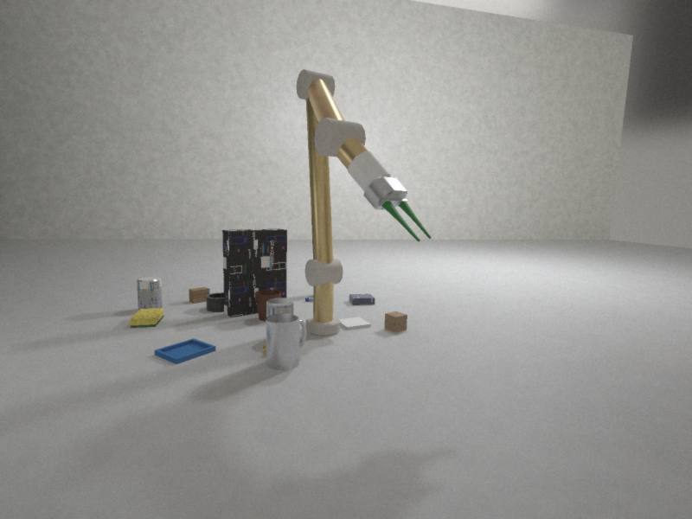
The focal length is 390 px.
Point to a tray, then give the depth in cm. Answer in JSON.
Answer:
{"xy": [184, 350], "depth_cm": 98.2}

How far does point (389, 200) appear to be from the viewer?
0.78 metres

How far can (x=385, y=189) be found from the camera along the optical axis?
0.77 metres

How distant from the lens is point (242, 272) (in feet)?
4.22

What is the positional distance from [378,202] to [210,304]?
82.2 centimetres

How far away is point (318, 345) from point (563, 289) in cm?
137.9

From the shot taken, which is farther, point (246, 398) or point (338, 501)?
point (246, 398)

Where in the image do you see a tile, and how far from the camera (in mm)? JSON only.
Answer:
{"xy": [354, 323], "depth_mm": 1213}

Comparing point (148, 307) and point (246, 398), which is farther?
point (148, 307)

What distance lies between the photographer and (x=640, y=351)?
1058 mm

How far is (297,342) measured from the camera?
90.3 cm

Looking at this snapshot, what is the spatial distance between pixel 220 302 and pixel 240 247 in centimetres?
21.5

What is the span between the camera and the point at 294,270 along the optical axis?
2.22 metres

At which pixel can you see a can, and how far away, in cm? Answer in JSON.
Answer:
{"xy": [149, 292], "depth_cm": 130.8}

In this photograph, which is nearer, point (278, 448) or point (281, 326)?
point (278, 448)

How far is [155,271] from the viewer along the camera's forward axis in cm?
209.4

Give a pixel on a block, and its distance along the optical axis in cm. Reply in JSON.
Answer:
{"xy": [198, 295], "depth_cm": 145.6}

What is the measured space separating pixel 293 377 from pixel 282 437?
221 millimetres

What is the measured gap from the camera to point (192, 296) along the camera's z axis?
4.752 ft

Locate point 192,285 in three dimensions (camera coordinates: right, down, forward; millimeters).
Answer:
(-694, 115, 1769)

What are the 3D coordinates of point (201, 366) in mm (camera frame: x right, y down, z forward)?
(-333, 245, 899)
